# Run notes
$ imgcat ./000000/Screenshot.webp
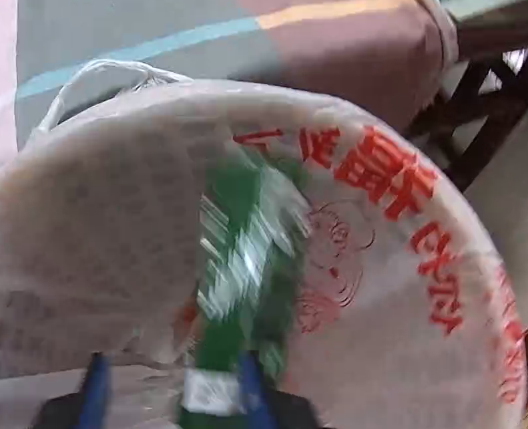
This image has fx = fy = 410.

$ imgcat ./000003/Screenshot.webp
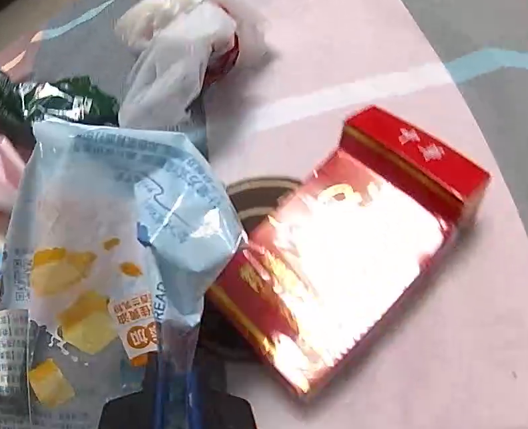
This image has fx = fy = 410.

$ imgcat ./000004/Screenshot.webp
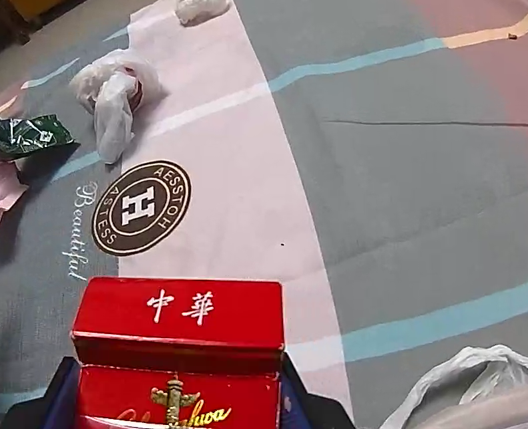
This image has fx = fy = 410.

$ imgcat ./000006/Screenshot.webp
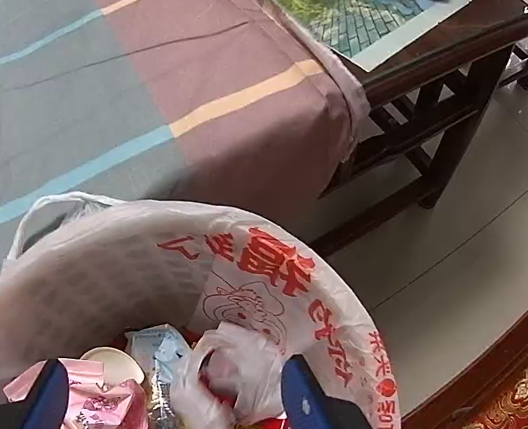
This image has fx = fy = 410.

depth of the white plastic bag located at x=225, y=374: 25.9 cm
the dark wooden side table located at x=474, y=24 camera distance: 34.0 cm
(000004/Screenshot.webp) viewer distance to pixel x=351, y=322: 19.9 cm
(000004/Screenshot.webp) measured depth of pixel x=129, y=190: 29.4 cm
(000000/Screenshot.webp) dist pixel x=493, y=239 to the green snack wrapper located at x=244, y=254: 71.4 cm
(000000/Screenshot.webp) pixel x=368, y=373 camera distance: 24.5 cm
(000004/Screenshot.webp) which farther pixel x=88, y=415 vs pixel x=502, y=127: pixel x=502, y=127
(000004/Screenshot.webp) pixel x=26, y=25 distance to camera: 191.3 cm
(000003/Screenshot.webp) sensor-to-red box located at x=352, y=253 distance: 13.5 cm
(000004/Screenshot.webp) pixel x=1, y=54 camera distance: 197.5 cm
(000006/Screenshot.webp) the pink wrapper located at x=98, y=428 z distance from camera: 22.2 cm
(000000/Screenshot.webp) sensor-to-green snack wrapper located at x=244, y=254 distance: 14.9 cm
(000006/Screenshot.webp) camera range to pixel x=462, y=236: 72.6 cm
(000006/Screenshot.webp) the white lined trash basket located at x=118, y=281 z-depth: 26.9 cm
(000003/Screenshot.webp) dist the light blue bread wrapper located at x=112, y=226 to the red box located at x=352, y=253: 7.7 cm
